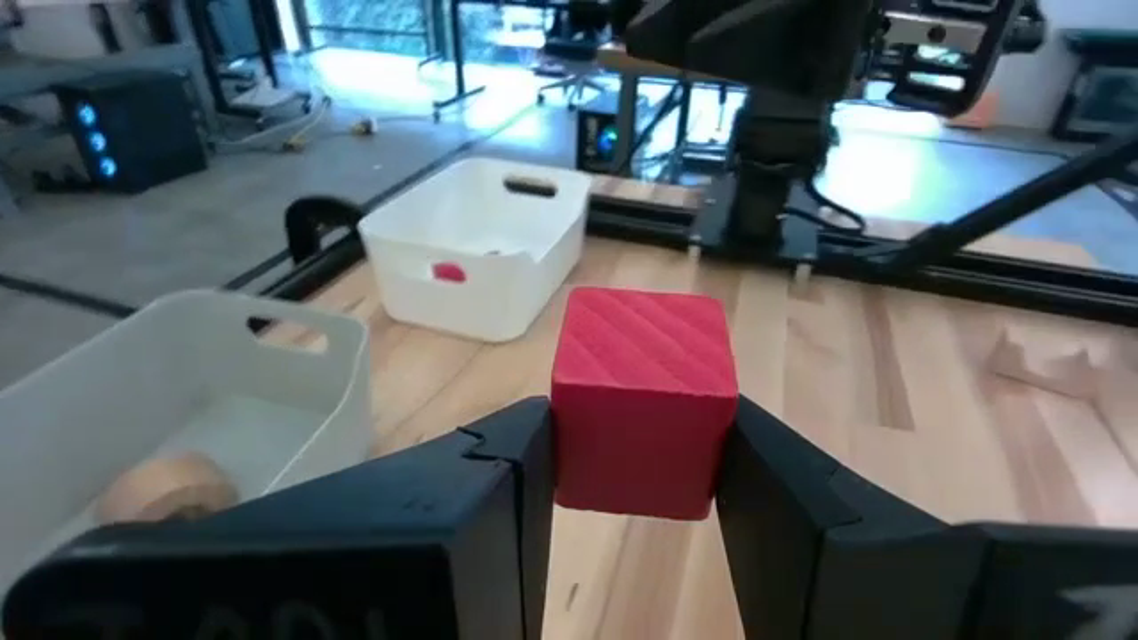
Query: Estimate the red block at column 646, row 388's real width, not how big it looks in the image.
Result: 1.2 inches
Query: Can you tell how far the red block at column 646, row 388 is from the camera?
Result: 3.6 inches
